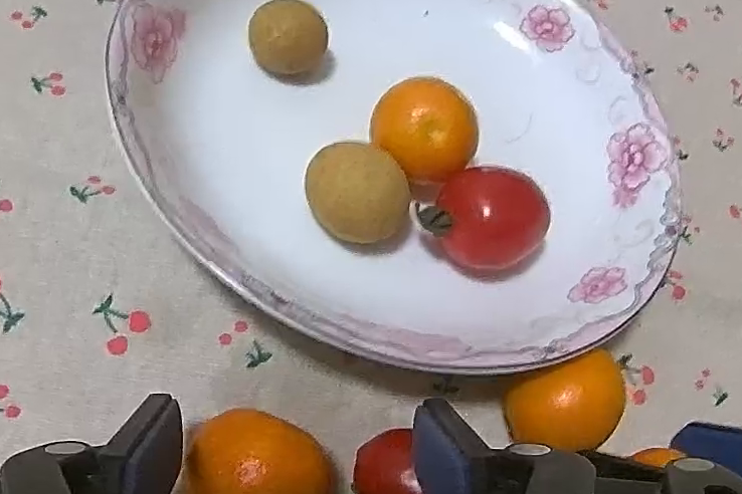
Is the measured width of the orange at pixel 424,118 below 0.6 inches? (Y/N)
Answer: N.
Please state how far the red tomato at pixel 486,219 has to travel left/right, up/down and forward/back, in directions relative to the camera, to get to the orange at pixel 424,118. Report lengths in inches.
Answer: Left 0.6 inches, up 1.1 inches, forward 0.3 inches.
